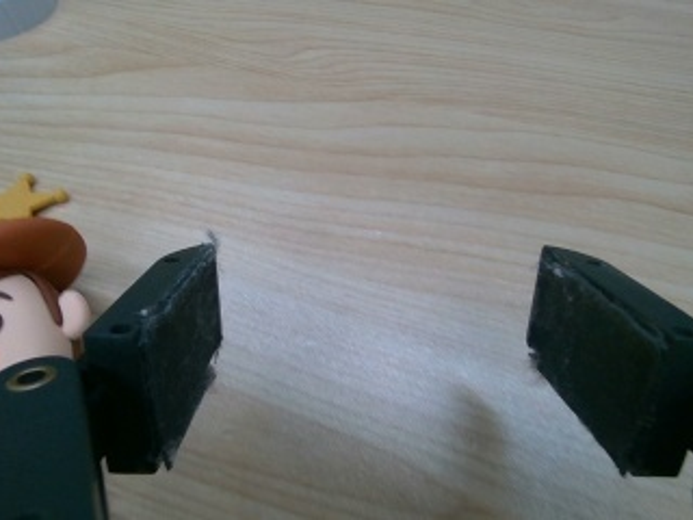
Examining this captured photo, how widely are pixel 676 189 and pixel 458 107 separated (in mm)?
80

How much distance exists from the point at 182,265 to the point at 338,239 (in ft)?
0.211

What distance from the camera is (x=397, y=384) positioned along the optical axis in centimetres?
11.7

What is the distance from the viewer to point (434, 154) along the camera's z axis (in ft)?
0.543

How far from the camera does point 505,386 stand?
0.117m

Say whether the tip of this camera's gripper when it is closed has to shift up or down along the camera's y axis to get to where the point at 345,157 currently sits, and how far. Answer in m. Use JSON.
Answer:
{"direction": "up", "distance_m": 0.042}

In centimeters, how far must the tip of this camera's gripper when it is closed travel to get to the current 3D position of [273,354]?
3.2

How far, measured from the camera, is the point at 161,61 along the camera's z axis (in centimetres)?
19.5

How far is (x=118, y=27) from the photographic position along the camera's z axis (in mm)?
211

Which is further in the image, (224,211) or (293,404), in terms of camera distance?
(224,211)

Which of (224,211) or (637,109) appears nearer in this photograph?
(224,211)

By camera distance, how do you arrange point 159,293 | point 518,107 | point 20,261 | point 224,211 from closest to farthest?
point 159,293, point 20,261, point 224,211, point 518,107

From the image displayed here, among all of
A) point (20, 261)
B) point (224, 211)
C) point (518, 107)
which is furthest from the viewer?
point (518, 107)

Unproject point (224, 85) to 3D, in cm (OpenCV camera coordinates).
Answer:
(-4.9, -7.0, 18.6)

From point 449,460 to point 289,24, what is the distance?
19.3 centimetres

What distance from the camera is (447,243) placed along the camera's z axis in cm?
14.3

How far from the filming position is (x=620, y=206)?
15.4 centimetres

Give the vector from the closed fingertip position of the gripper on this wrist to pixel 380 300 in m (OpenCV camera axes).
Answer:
(0.003, 0.005, 0.018)

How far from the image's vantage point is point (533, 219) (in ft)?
0.490

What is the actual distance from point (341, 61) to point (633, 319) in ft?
0.538

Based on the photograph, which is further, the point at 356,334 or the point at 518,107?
the point at 518,107

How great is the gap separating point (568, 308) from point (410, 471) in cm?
5.1

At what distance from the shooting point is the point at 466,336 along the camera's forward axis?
0.410 feet

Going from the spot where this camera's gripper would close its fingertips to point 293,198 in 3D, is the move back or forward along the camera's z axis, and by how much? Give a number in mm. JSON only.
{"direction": "forward", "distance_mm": 40}

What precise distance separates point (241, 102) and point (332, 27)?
6.6 centimetres

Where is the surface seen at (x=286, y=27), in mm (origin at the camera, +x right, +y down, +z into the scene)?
(-27, -106, 213)

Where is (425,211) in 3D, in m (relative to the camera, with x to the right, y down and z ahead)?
(0.025, -0.015, 0.150)
